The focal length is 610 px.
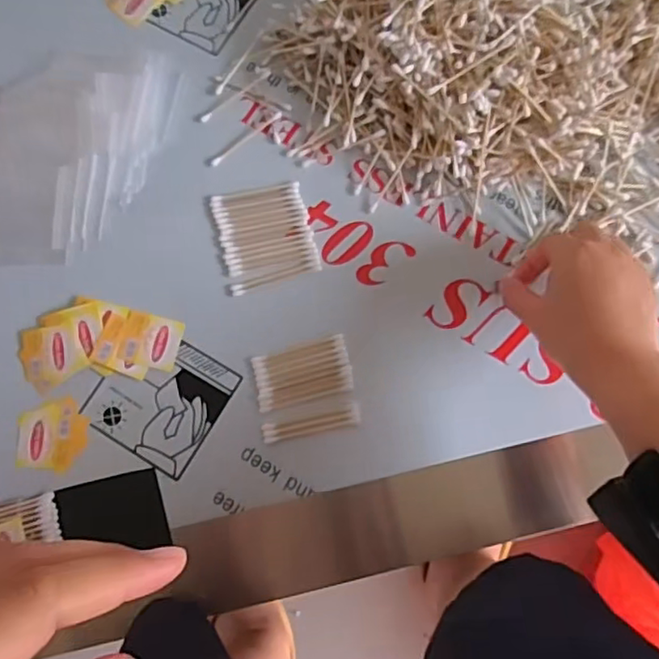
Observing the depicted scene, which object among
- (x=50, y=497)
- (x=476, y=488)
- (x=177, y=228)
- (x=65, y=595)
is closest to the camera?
(x=65, y=595)

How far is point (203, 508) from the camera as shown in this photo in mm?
441

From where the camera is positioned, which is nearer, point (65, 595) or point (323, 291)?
point (65, 595)

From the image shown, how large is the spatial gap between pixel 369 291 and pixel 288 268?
66 mm

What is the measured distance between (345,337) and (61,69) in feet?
1.09

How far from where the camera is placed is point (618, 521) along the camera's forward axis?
1.187 feet

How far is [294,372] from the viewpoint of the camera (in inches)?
18.01

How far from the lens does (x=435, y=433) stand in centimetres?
45.3

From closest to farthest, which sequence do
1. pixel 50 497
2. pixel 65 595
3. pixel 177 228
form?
pixel 65 595 < pixel 50 497 < pixel 177 228

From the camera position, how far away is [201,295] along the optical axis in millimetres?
476

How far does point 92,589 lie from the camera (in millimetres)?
176

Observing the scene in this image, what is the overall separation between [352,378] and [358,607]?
53.5 cm

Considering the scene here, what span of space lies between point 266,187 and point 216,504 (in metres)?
0.25

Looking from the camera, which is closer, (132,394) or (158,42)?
(132,394)

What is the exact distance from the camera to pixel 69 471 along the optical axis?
0.44 metres

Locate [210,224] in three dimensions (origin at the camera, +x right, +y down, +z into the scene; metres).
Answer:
(-0.096, -0.085, 0.487)

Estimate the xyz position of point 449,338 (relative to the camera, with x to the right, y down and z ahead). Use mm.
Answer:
(91, 7, 469)

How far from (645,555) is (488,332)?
0.591ft

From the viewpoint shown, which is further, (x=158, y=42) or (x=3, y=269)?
(x=158, y=42)

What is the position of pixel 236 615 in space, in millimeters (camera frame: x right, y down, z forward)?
(-85, 261, 558)

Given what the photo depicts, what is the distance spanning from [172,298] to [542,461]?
0.35 meters

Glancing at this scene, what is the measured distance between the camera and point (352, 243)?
48.6 cm

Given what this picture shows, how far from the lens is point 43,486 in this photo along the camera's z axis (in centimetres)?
44.3
